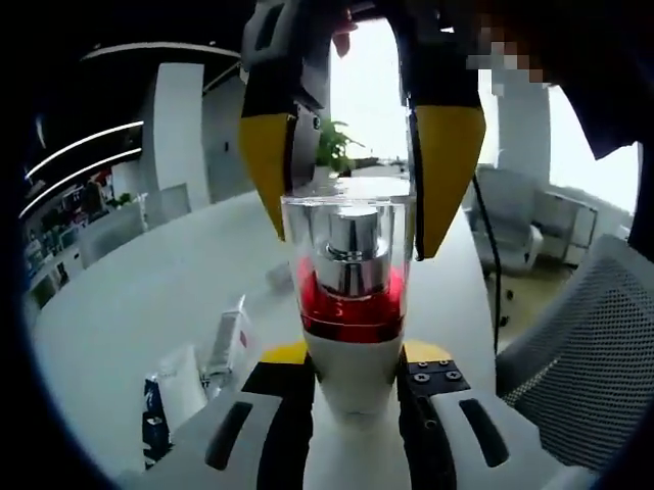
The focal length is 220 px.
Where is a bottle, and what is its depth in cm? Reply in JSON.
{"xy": [348, 225], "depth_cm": 5.6}
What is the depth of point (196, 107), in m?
1.641
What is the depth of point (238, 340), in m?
0.181
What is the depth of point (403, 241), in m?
0.060
